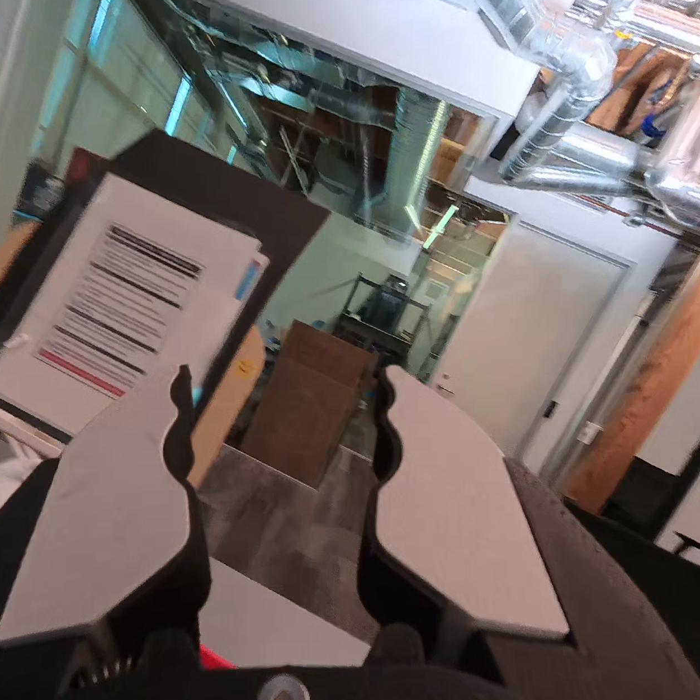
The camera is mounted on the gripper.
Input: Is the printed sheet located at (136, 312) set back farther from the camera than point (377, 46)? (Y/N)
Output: N
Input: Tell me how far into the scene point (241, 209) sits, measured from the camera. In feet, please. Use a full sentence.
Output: The z-distance from the camera to point (241, 209) is 1.9 feet.
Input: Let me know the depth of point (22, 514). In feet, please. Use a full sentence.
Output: In camera coordinates, point (22, 514) has a depth of 0.2 feet.
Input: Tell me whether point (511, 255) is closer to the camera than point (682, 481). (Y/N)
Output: N
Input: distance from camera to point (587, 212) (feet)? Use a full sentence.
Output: The estimated depth of point (587, 212) from the camera is 12.9 feet.
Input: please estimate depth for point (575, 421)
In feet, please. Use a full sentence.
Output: The camera is separated from point (575, 421) by 14.5 feet.
